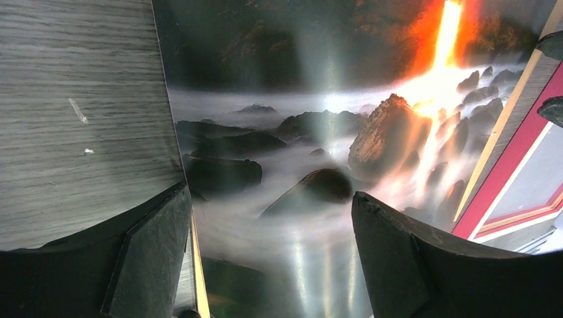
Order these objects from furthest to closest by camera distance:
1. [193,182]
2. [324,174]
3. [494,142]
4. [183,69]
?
1. [494,142]
2. [324,174]
3. [193,182]
4. [183,69]

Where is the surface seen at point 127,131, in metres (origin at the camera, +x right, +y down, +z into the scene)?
(-0.067, -0.012, 0.124)

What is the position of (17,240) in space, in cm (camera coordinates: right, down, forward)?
(-11.6, 3.6, 12.5)

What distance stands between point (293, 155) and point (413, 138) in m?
0.10

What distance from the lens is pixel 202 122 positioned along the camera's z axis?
134 mm

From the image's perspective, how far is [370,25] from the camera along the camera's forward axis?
148mm

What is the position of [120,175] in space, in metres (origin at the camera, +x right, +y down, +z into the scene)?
(-0.074, 0.007, 0.132)

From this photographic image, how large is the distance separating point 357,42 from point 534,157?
0.37 meters

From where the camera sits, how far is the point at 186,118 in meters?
0.13

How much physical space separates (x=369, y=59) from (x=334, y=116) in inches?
1.44

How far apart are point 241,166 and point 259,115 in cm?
2.9

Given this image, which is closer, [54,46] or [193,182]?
[54,46]

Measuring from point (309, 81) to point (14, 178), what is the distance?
0.439 ft

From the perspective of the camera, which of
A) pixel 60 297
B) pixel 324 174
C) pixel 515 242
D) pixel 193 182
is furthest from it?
pixel 515 242

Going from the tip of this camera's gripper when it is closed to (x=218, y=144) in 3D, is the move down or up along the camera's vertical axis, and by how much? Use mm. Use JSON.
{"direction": "up", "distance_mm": 26}

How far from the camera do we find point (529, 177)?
15.96 inches

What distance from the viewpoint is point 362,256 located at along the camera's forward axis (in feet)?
0.42

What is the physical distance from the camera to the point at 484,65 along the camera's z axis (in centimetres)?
21.4

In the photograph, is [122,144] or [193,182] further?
[193,182]

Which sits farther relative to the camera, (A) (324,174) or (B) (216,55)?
(A) (324,174)

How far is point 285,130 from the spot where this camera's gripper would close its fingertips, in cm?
3.5

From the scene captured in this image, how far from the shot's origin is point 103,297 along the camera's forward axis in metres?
0.07

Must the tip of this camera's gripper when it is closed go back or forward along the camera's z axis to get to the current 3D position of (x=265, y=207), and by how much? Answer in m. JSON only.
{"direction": "forward", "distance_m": 0.023}

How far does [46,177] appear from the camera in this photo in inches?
4.64

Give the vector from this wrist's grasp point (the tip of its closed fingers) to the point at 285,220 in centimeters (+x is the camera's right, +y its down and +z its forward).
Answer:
(0.6, 2.1, 3.5)

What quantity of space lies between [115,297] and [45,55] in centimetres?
8.5

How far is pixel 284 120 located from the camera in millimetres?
151
